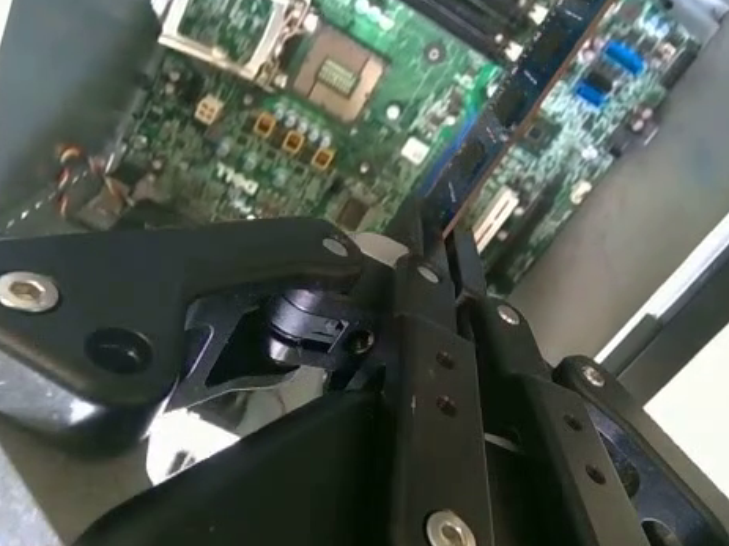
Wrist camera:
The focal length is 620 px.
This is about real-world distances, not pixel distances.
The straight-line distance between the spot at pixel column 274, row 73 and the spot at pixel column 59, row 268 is 0.281 m.
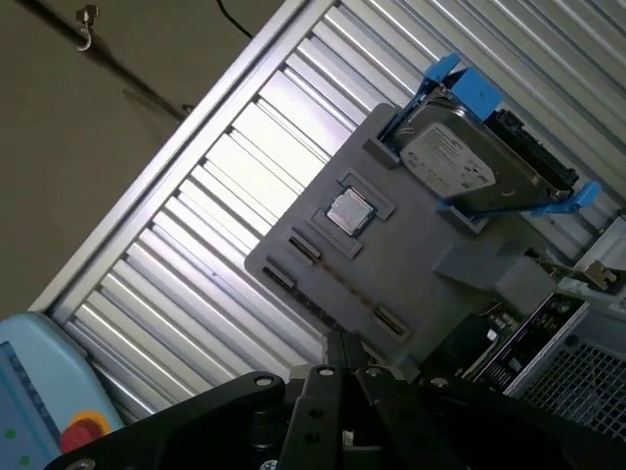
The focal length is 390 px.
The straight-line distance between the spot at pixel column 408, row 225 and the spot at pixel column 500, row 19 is 0.218 m.
